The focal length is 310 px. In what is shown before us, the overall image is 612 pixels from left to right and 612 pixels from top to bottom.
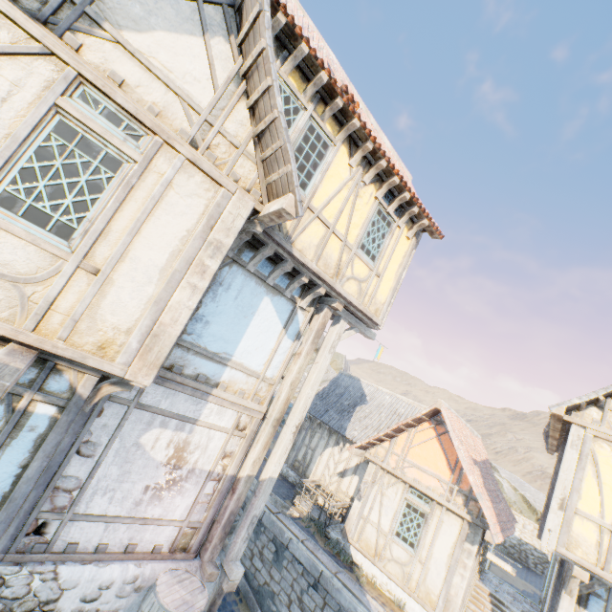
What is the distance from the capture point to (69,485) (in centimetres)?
461

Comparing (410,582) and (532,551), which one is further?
(532,551)

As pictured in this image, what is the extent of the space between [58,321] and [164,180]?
2.11 metres

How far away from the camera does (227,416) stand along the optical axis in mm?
6078

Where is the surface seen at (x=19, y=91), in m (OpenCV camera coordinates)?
(-2.98, -2.23, 3.18)

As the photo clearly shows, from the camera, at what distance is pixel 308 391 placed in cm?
706

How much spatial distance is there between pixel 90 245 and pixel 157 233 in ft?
2.45

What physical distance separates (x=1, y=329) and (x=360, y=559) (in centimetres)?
1255

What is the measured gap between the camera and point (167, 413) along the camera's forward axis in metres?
5.34

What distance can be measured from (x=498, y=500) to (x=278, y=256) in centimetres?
1435

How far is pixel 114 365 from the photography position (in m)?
3.78

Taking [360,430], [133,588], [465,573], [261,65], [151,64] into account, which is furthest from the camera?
[360,430]

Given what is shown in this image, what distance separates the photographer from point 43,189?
334 cm

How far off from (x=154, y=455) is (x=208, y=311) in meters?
2.66

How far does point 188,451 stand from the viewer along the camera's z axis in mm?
5680

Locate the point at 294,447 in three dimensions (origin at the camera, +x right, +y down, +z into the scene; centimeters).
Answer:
(-69, 812, 1762)

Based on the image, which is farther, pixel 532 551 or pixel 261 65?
pixel 532 551

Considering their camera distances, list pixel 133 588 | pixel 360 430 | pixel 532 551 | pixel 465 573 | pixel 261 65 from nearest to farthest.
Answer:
pixel 261 65 < pixel 133 588 < pixel 465 573 < pixel 360 430 < pixel 532 551

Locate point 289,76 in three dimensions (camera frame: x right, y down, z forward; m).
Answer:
(-0.30, -4.05, 5.41)

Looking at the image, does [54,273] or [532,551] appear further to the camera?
[532,551]

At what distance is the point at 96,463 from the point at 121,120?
4932mm

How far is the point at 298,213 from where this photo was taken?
4391 mm

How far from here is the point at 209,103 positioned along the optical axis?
4379 mm
